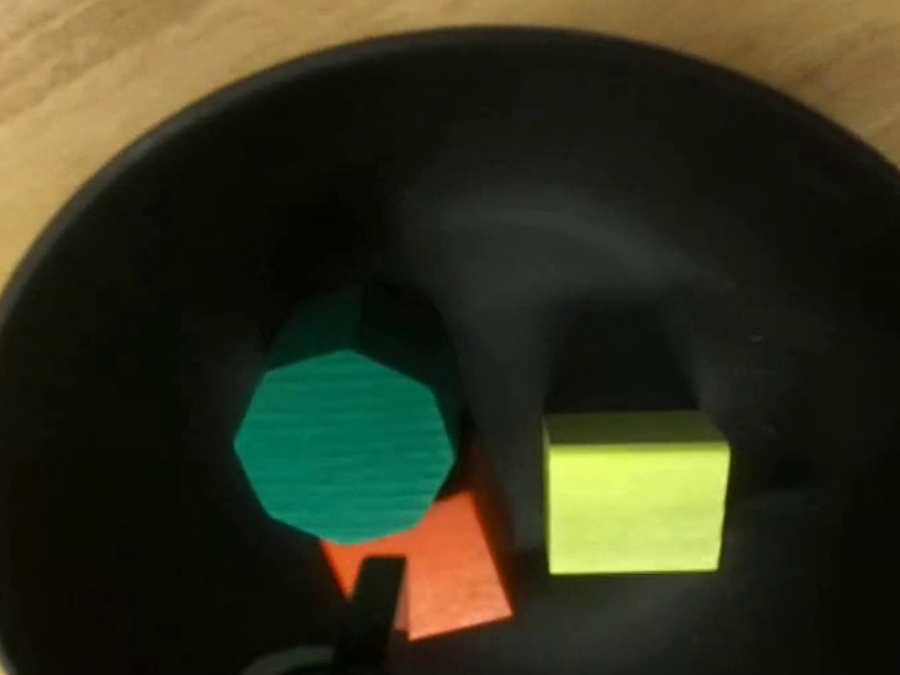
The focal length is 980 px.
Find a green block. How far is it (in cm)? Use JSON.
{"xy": [345, 446], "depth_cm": 17.3}
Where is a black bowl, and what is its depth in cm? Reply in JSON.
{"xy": [798, 273], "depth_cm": 17.8}
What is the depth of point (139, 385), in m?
0.177
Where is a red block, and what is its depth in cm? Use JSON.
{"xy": [462, 578], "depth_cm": 19.8}
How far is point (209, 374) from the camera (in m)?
0.189
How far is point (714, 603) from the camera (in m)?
0.220
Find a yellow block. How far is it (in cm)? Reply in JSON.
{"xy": [635, 510], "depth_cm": 19.2}
